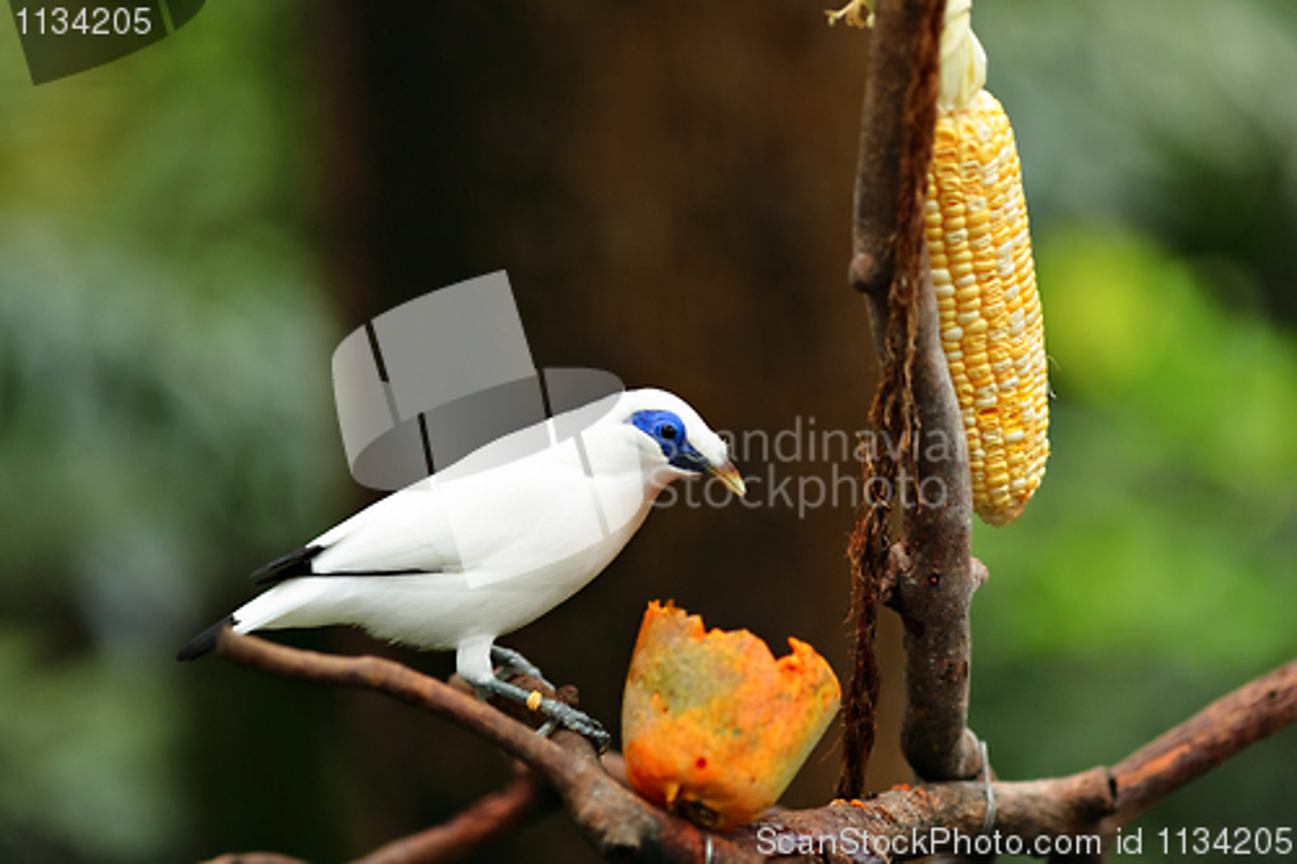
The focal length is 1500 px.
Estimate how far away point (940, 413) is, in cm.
60.0
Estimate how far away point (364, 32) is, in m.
0.786
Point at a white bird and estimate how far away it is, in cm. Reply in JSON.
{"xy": [494, 540], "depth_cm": 59.3}
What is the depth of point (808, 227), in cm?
77.8
